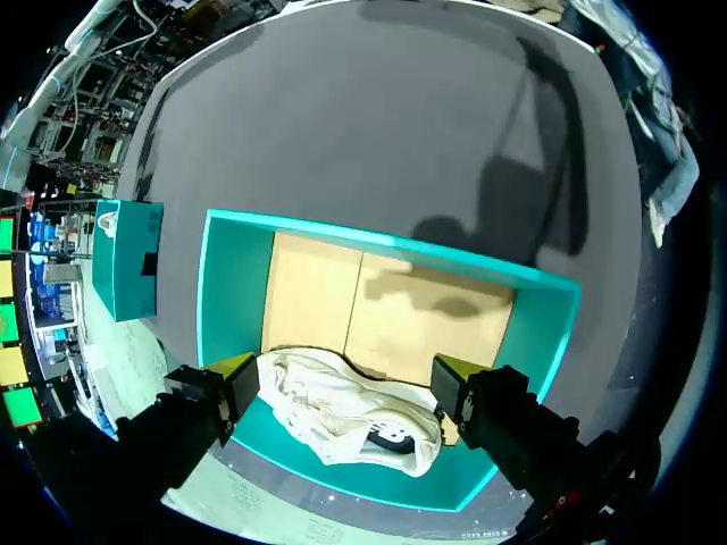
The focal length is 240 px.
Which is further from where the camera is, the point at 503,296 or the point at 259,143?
the point at 259,143

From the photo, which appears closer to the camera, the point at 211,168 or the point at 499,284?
the point at 499,284

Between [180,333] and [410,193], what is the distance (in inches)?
22.67

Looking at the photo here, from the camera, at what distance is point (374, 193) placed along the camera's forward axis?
31.5 cm

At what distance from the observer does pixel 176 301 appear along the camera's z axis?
0.449m

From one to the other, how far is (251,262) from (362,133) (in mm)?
249

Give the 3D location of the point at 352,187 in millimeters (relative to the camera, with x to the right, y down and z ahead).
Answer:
(-4, -118, 323)

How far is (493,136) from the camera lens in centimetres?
26.1

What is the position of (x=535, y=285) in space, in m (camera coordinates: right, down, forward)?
(0.163, 0.012, 0.174)

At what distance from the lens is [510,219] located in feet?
0.867

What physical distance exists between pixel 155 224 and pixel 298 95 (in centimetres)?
46.6

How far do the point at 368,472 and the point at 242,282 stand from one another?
0.312m

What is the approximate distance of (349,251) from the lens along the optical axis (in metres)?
0.323

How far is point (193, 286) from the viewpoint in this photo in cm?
42.6

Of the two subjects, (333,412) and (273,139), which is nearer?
(333,412)

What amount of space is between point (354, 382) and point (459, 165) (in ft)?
1.048

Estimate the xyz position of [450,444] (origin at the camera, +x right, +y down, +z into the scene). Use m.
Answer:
(0.151, 0.277, 0.290)

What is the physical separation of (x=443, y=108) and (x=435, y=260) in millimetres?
252

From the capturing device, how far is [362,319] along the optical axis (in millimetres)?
323

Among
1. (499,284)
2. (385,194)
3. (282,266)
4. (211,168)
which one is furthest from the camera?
(211,168)

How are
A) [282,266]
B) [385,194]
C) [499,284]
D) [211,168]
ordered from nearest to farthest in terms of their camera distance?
[499,284], [385,194], [282,266], [211,168]

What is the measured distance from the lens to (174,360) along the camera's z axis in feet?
1.550

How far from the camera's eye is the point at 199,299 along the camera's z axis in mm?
238
